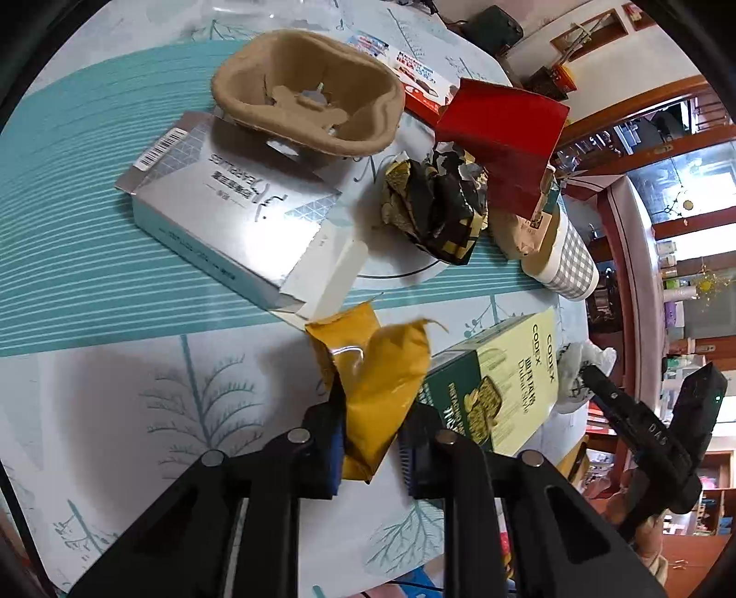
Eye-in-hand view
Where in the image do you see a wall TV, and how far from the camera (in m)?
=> no wall TV in view
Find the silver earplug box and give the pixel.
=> [229, 207]
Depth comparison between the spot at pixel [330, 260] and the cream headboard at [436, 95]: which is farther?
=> cream headboard not visible
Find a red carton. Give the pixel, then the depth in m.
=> [510, 137], 0.119 m
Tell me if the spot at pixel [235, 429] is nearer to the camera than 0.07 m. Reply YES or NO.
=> NO
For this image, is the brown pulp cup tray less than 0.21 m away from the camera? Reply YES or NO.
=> YES
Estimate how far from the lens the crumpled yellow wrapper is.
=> about 0.093 m
